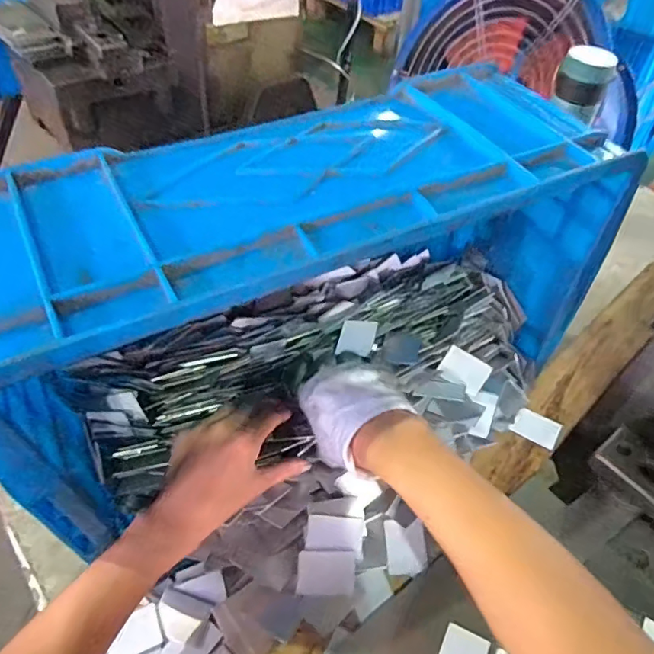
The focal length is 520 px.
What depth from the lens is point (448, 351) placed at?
0.517 metres

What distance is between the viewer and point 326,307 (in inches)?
20.56

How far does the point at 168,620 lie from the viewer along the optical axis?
0.428 metres

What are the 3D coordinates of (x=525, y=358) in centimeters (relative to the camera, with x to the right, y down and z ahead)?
(20.9, 3.5, 53.8)

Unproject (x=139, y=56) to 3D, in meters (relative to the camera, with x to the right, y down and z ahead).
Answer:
(-0.354, -0.510, 1.093)

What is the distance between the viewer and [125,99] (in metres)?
1.123

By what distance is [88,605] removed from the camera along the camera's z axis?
0.338 m

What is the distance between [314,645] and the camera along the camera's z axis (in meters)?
0.385

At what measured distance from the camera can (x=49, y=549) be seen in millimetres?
489

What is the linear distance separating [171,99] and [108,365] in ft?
3.000

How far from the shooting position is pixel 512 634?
22.4 cm

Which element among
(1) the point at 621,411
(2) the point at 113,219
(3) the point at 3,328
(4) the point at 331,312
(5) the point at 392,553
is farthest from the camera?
(1) the point at 621,411

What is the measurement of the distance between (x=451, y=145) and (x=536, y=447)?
0.995ft

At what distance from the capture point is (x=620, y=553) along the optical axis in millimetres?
433

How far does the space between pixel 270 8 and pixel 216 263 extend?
114.4cm

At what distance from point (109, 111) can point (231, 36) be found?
311 mm

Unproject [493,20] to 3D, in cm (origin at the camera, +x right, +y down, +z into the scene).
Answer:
(33.5, -60.3, 109.6)

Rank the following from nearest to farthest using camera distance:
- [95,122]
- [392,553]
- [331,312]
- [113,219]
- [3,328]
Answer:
[3,328]
[113,219]
[392,553]
[331,312]
[95,122]

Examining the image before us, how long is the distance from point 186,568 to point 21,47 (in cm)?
107.5

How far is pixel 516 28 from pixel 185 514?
1143 millimetres

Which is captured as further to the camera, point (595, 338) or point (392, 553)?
point (595, 338)

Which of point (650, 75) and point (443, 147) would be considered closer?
point (443, 147)

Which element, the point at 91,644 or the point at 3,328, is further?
the point at 91,644
